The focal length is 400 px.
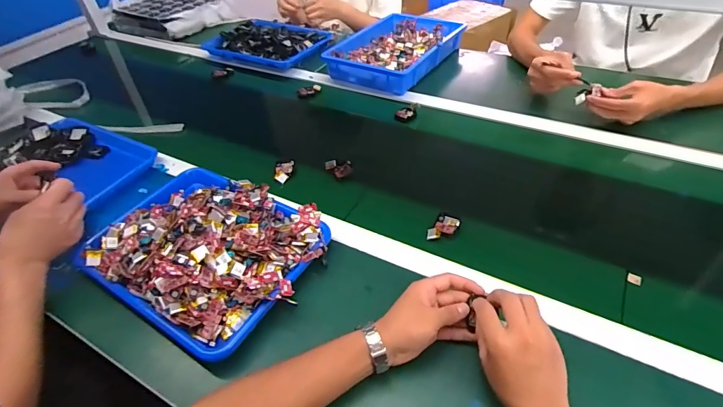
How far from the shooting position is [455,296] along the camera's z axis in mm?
479

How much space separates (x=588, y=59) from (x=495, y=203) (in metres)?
0.491

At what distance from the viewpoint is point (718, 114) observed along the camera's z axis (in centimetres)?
78.4

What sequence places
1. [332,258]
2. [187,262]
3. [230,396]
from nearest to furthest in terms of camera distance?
[230,396] → [187,262] → [332,258]

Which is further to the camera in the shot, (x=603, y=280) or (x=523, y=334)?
(x=603, y=280)

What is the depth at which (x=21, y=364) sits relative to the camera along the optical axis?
19.22 inches

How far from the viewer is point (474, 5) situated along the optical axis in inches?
95.77

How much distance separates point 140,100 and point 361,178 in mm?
998

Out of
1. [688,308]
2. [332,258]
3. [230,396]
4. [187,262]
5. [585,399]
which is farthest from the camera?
[688,308]

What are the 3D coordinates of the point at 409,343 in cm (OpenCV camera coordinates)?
(5.3, 15.5, 43.8)

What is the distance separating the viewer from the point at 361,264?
57.5 cm

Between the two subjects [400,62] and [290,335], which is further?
[400,62]

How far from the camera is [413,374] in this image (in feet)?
1.505

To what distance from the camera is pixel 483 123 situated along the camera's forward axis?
836 millimetres

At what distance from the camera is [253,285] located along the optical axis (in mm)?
509

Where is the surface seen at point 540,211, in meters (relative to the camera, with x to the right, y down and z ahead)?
(0.484, 0.022, 1.068)

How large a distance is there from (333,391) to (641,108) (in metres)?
0.716

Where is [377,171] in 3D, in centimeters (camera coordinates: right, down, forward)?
(5.0, -9.8, 120.9)

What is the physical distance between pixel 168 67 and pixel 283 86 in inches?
34.85

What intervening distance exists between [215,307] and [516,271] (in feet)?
1.426

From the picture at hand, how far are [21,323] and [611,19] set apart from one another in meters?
1.252

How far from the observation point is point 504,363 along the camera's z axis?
0.384m
